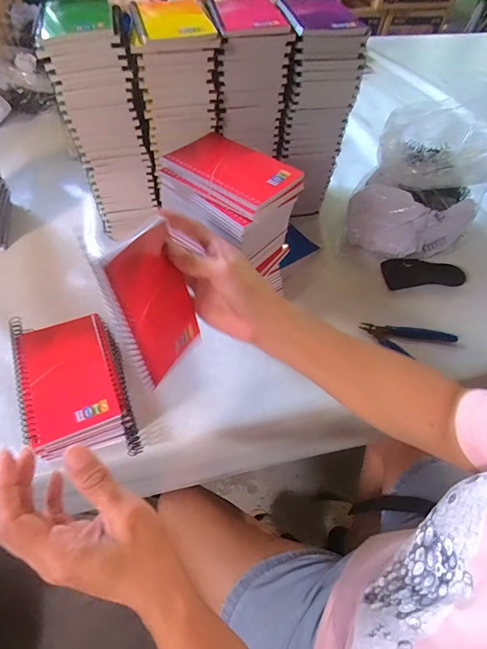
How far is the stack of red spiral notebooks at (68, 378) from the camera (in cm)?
40.2
